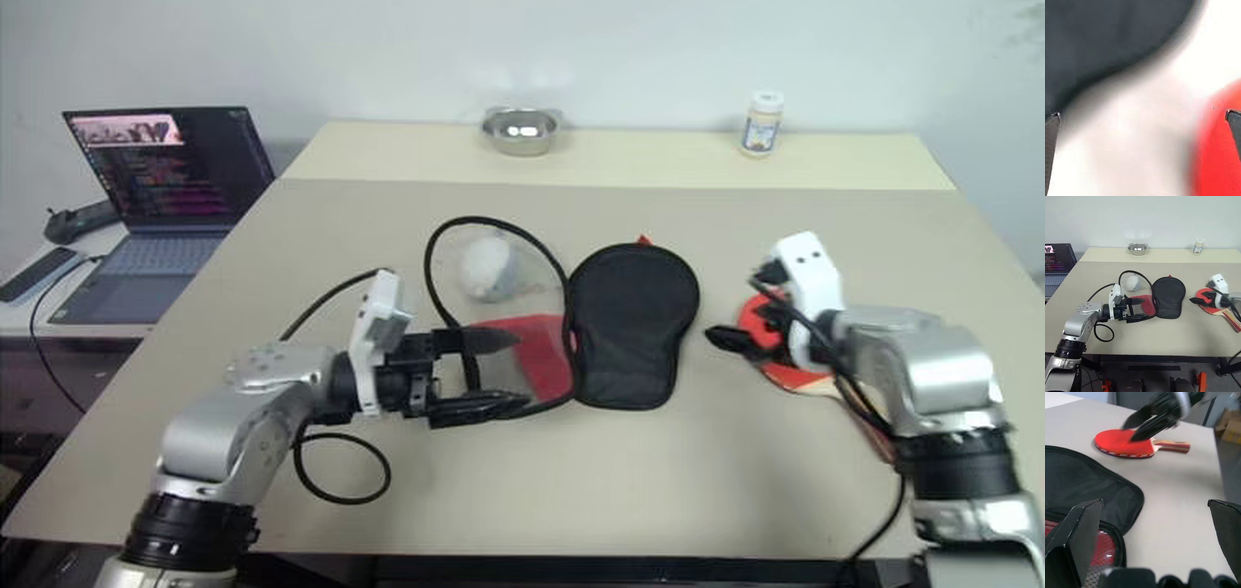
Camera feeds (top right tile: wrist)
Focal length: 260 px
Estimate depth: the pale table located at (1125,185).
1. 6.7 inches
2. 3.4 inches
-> 1
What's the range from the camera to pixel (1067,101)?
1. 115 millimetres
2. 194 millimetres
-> 2
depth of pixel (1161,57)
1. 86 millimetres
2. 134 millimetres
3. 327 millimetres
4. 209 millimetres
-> 4
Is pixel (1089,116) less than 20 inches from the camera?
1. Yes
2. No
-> 1
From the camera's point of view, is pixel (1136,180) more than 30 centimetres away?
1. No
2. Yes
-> 1
